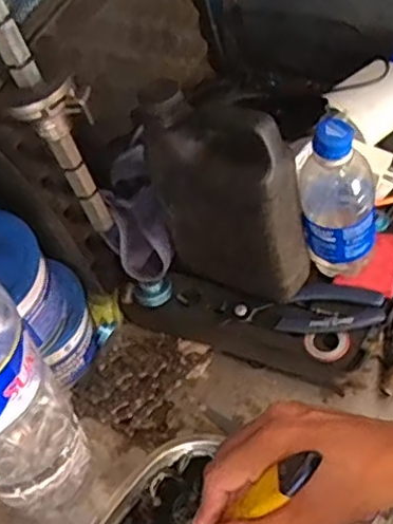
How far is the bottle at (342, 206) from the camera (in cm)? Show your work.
Opposite edges: (334, 115), (339, 275)
Real size ≈ 14.0 cm
Apparent size = √((339 − 334)² + (275 − 115)²) = 160 px
Focal length ≈ 680 px
Distance = focal length × real size / apparent size = 680 × 14.0 / 160 = 59.5 cm
